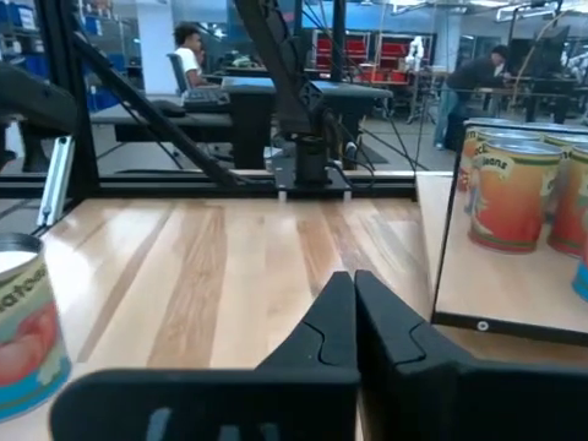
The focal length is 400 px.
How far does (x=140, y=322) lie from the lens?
346mm

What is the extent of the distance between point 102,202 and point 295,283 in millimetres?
379

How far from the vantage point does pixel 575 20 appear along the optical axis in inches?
144.20

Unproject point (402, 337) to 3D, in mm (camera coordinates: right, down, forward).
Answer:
(19, 20, 67)

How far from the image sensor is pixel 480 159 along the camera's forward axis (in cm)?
38.9

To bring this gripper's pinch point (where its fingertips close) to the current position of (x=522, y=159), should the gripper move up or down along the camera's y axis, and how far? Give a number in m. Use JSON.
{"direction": "up", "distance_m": 0.074}

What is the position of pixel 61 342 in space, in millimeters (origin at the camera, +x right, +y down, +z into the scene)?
(-160, 84, 277)

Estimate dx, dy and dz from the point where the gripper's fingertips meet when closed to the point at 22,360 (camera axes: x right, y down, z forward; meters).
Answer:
(-0.180, 0.066, 0.136)

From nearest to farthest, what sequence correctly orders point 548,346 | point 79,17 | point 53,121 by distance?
point 53,121
point 548,346
point 79,17

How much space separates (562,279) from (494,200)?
9.2cm

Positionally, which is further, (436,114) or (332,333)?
(436,114)

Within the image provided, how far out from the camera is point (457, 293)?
31.3 cm

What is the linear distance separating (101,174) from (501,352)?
0.64 meters

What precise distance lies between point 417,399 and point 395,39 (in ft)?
14.67

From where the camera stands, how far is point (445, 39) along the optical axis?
3.95 metres

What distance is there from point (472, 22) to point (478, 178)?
424.1 cm

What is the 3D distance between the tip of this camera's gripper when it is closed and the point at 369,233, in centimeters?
43.8

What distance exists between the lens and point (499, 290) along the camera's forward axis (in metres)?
0.32

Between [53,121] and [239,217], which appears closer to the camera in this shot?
[53,121]

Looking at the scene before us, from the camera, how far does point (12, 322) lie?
0.23 metres

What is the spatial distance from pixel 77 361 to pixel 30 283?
3.70 inches

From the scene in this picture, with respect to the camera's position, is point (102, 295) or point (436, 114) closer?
point (102, 295)

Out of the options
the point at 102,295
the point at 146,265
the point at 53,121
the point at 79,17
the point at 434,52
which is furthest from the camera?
the point at 434,52

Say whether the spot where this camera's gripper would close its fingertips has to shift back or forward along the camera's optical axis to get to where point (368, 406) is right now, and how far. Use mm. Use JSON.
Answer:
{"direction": "back", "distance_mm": 30}

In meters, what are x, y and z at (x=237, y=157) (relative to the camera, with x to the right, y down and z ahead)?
(-0.156, -0.175, 1.106)

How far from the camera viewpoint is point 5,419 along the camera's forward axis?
25.1 cm

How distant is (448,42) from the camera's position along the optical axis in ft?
12.90
